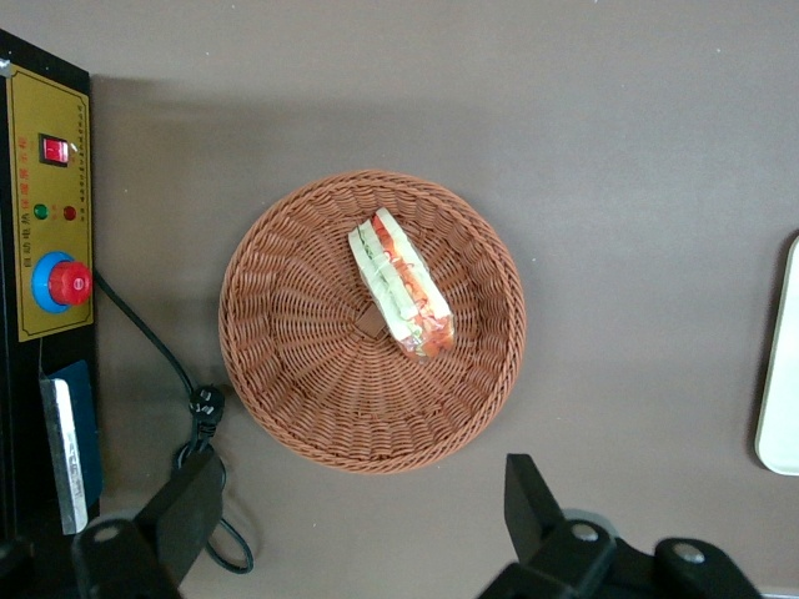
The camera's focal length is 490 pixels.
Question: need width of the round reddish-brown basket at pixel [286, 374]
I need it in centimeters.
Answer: 29.3 cm

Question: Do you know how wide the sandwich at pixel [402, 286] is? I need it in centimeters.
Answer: 5.2 cm

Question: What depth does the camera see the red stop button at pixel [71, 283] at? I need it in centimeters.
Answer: 44.7 cm

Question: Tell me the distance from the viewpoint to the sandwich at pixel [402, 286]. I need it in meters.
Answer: 0.400 m

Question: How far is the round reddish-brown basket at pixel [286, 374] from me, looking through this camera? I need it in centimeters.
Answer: 51.5 cm

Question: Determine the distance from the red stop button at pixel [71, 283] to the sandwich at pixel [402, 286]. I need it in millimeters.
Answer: 311 mm

